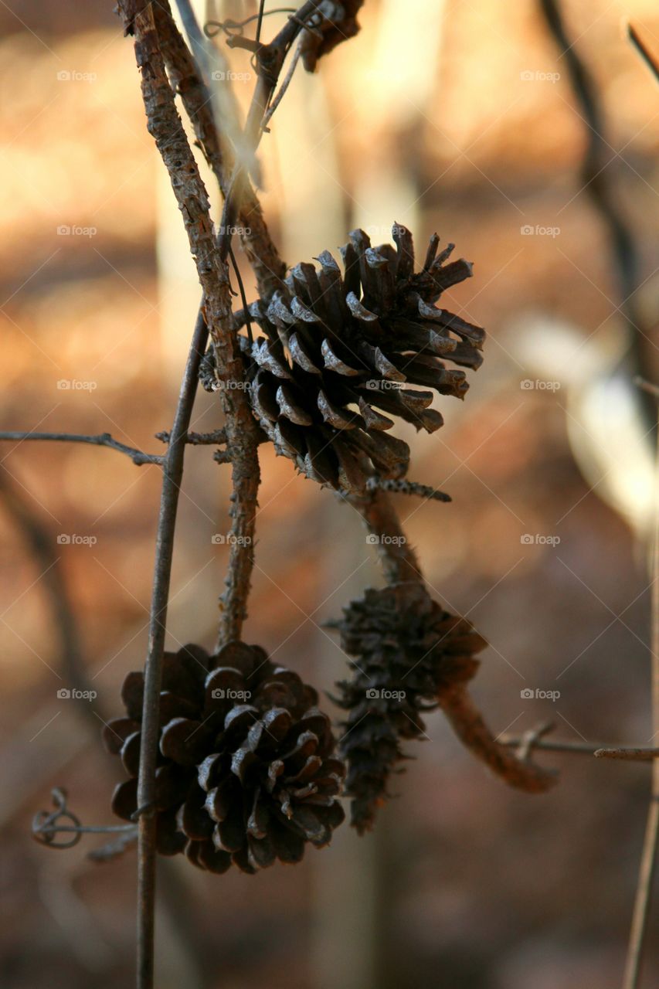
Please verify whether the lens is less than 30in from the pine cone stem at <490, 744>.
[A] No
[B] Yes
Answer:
B
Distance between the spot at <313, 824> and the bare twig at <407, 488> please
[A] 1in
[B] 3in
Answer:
B
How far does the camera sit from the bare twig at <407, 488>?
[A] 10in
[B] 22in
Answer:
A
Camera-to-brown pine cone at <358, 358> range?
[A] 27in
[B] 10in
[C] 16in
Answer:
B
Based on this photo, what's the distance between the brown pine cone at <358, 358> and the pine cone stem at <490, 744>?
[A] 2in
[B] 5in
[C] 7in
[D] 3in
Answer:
B
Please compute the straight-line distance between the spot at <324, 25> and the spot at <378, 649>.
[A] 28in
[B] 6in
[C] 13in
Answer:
B
